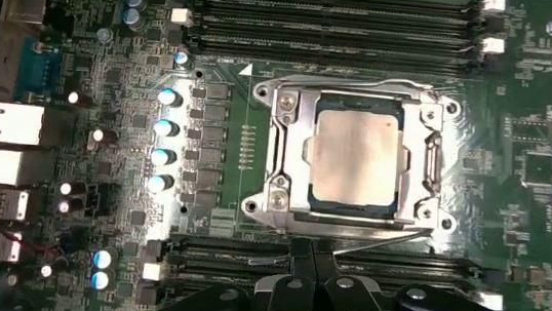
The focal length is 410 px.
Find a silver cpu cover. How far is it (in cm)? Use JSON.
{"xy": [347, 157], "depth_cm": 19.0}
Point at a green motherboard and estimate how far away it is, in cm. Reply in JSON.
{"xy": [527, 182], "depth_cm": 19.8}
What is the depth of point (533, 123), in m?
0.202
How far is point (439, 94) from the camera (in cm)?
20.0
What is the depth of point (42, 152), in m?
0.183
